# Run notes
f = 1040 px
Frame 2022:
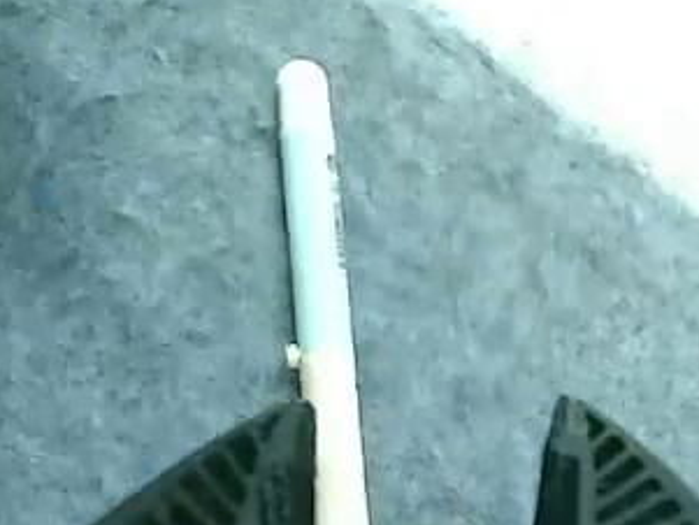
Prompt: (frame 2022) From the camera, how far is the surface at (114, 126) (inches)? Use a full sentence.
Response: The estimated depth of the surface at (114, 126) from the camera is 9.1 inches.

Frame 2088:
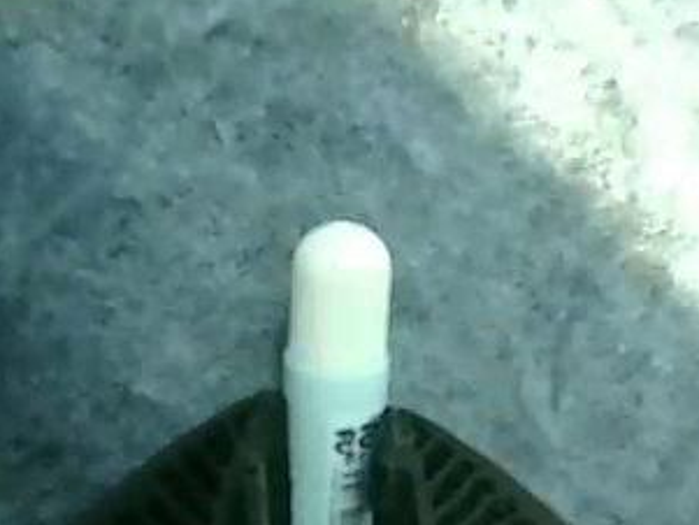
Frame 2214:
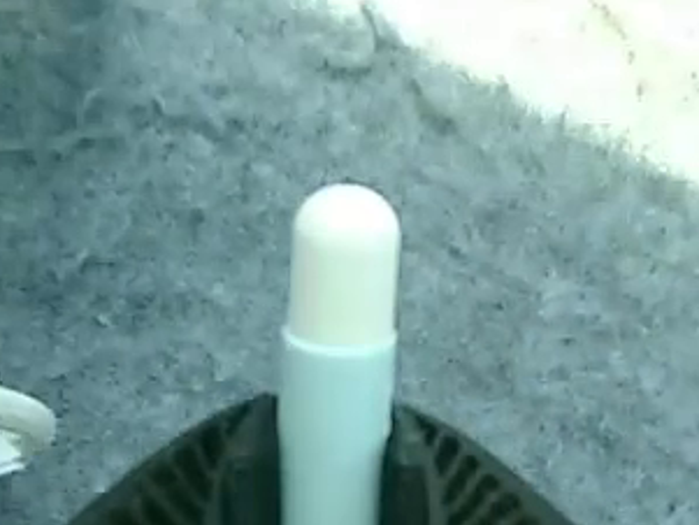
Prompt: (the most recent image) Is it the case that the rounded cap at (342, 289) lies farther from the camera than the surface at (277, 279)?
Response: no

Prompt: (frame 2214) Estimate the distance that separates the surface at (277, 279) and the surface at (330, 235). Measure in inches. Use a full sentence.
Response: The distance separating the surface at (277, 279) and the surface at (330, 235) is roughly 4.0 inches.

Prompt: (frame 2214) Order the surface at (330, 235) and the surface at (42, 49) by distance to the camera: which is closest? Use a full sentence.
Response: The surface at (330, 235) and the surface at (42, 49) differ in depth, and the closer of them is the surface at (330, 235).

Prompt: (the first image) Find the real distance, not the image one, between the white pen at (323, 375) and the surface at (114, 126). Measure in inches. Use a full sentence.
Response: The direct distance between the white pen at (323, 375) and the surface at (114, 126) works out to 2.8 inches.

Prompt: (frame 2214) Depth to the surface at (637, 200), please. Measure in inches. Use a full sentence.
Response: The camera sees the surface at (637, 200) at a depth of 8.7 inches.

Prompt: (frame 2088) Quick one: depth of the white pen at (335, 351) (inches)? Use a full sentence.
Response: The camera sees the white pen at (335, 351) at a depth of 4.8 inches.

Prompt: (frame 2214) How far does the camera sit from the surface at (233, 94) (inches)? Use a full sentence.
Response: The distance from the camera to the surface at (233, 94) comes out to 8.7 inches.

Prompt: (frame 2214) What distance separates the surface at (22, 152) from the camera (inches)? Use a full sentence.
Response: Seen from the camera, the surface at (22, 152) lies at a depth of 8.7 inches.

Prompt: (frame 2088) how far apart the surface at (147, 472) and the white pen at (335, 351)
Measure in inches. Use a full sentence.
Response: As the crow flies, the surface at (147, 472) to the white pen at (335, 351) is 1.0 inches.

